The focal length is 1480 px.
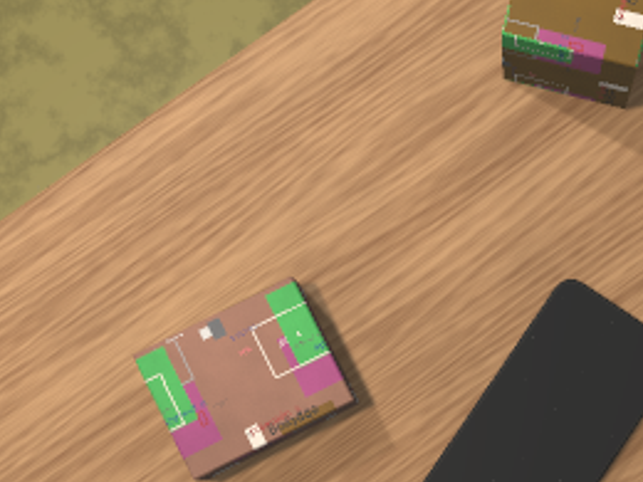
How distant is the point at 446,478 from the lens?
75.2 cm

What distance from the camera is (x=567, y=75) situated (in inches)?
29.50

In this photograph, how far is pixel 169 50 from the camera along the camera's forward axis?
5.355 ft

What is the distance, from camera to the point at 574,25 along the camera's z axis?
0.710 meters

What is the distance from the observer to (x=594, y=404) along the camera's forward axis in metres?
0.748

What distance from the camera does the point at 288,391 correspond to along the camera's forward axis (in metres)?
0.749

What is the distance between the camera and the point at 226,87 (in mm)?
810

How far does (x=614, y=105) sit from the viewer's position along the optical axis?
77.7 centimetres

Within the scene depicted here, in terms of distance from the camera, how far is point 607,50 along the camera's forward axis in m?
0.706
